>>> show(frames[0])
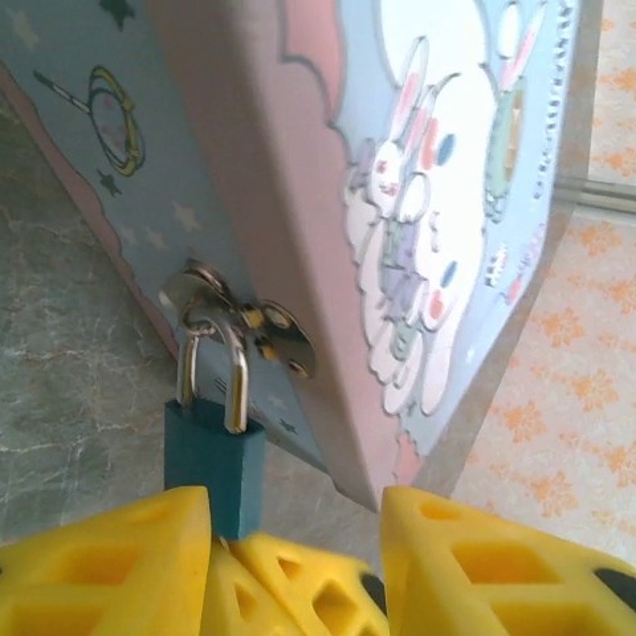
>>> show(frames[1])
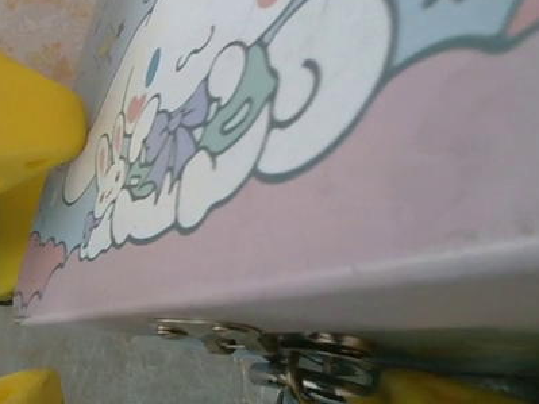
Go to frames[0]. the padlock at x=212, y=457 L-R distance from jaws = Left 1.7 cm
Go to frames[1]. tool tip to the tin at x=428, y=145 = 7.0 cm
